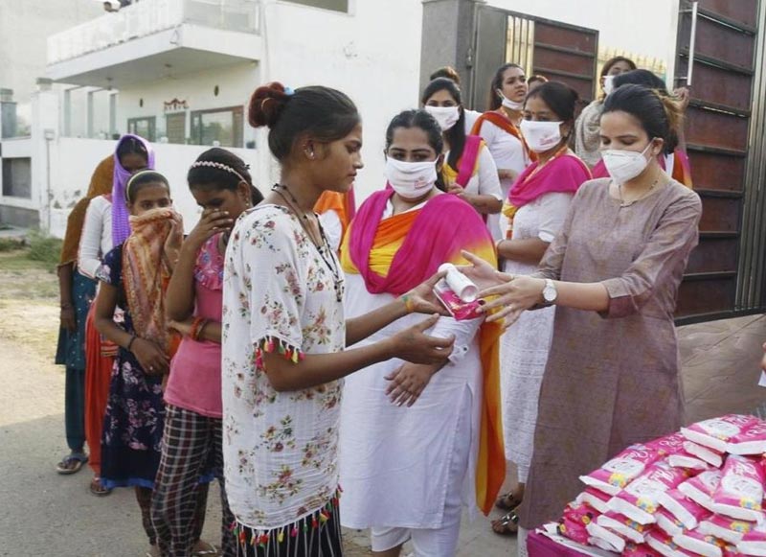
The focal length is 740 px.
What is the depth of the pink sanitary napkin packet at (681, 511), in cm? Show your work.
Endpoints: (665, 492), (699, 522)
Real size ≈ 10.1 cm
Size in pixels = sqrt((699 - 665)^2 + (522 - 492)^2) = 45 px
Distance = focal length * real size / size in pixels = 740 * 10.1 / 45 = 166.1 cm
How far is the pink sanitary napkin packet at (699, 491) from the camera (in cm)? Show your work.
Endpoints: (717, 469), (702, 506)
Real size ≈ 9.3 cm
Size in pixels = sqrt((717 - 702)^2 + (506 - 469)^2) = 40 px
Distance = focal length * real size / size in pixels = 740 * 9.3 / 40 = 172.1 cm
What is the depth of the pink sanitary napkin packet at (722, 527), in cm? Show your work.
Endpoints: (697, 528), (754, 524)
Real size ≈ 12.2 cm
Size in pixels = sqrt((754 - 697)^2 + (528 - 524)^2) = 57 px
Distance = focal length * real size / size in pixels = 740 * 12.2 / 57 = 158.4 cm
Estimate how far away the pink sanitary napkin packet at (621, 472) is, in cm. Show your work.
Endpoints: (593, 488), (658, 448)
Real size ≈ 18.8 cm
Size in pixels = sqrt((658 - 593)^2 + (488 - 448)^2) = 76 px
Distance = focal length * real size / size in pixels = 740 * 18.8 / 76 = 183.1 cm
